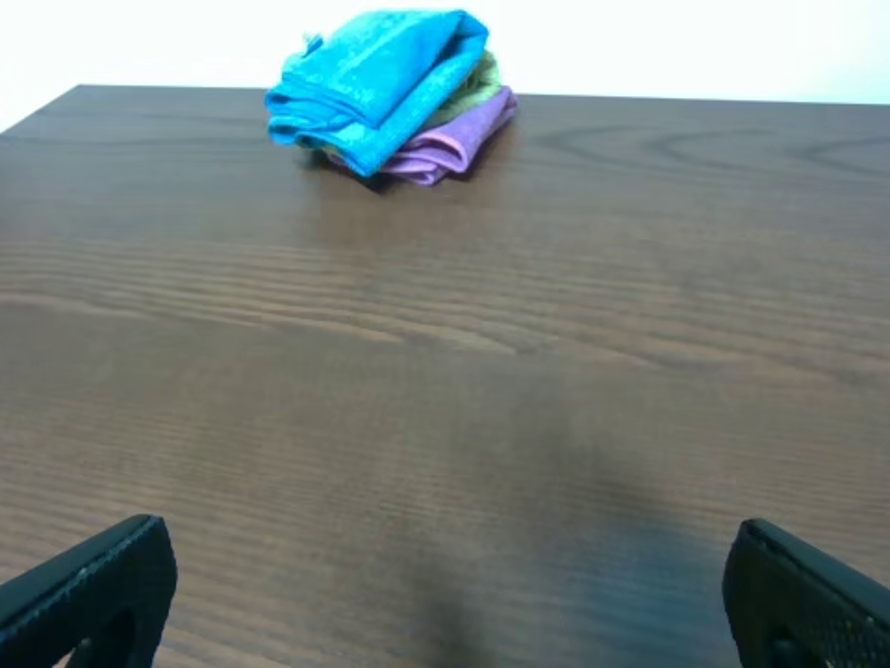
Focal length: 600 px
> Under 70cm from my fingertips to the purple cloth at [442, 149]? (Y/N)
Y
> Per the end effector's camera, does it need to go up or down to point at the green cloth at [479, 89]?
up
> The green cloth at [479, 89] is to the right of the end effector, true? (Y/N)
Y
